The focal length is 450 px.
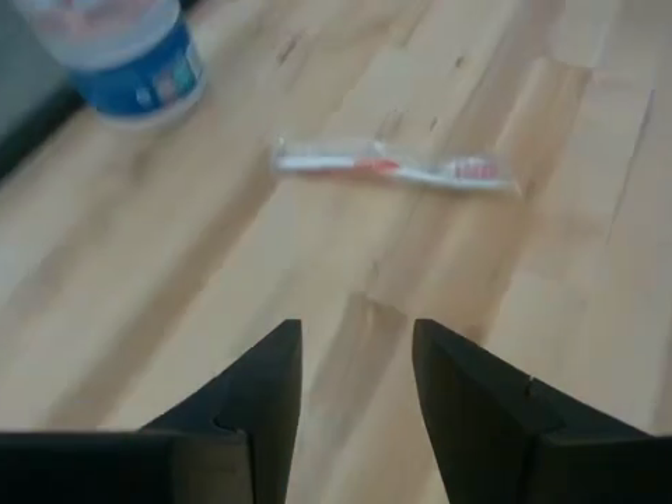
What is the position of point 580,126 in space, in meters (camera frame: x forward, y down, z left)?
(0.353, -0.096, -0.188)

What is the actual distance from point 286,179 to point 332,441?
196 mm

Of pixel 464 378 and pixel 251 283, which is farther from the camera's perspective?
pixel 251 283

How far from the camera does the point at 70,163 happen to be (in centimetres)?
39.1

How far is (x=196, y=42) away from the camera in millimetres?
467

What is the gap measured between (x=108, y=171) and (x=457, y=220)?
0.949ft

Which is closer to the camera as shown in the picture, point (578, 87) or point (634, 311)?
point (634, 311)

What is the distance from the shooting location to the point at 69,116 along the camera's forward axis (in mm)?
420

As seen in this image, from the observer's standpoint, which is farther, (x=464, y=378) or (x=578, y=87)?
(x=578, y=87)

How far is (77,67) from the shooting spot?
340 mm

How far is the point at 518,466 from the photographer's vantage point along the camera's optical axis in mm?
61

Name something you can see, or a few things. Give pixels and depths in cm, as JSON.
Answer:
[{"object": "thin white-and-red wrapped stick", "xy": [394, 163], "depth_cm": 35.2}]

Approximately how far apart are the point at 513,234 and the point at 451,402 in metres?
0.251

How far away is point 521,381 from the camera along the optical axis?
7.3 centimetres

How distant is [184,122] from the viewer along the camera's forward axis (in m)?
0.402

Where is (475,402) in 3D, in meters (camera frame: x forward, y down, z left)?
(0.073, 0.024, -0.022)

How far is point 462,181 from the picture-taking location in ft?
1.097

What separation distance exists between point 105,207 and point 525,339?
0.324 meters
